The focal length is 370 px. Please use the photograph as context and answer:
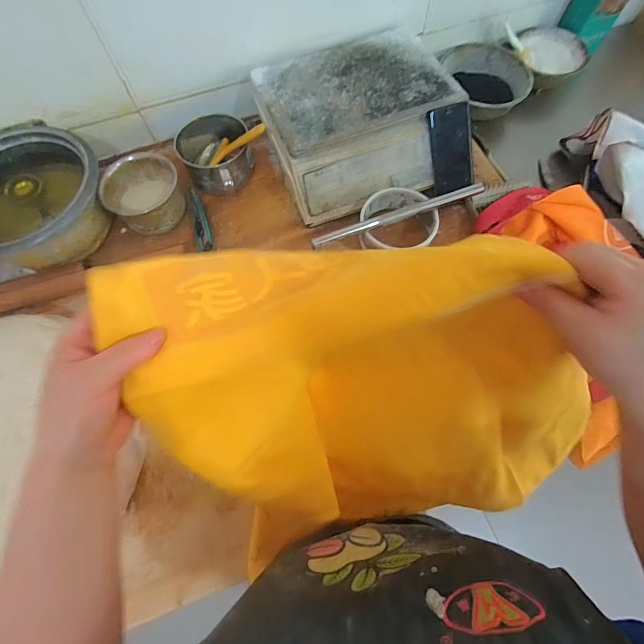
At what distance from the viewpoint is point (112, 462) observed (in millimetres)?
296

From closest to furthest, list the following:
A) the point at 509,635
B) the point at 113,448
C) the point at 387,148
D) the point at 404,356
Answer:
the point at 509,635
the point at 113,448
the point at 404,356
the point at 387,148

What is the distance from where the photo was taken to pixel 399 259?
29.9cm

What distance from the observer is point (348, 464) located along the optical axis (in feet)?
1.510

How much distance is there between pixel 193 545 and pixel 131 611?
0.100 meters

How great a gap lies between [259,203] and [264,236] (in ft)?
0.251

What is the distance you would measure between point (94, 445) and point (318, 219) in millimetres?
506

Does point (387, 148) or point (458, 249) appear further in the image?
point (387, 148)

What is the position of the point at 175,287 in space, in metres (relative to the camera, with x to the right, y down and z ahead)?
(-0.124, -0.029, 0.312)

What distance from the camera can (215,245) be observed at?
2.189 ft

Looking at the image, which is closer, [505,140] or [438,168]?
[438,168]

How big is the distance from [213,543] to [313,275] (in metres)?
0.404

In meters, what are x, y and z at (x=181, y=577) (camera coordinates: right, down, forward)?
(-0.185, 0.336, 0.487)

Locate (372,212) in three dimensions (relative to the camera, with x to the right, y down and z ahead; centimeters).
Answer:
(9.4, -20.3, 68.2)

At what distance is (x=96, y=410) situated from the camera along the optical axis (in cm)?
26.8

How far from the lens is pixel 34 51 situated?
1.960 feet

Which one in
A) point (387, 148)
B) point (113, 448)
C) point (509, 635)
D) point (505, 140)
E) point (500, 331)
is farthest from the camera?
point (505, 140)

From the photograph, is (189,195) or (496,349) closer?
(496,349)

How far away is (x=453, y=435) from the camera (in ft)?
1.396

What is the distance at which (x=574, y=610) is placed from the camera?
0.811 feet

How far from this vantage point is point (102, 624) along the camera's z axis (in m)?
0.284

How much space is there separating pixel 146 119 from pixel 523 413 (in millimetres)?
820

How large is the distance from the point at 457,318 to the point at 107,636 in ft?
1.288
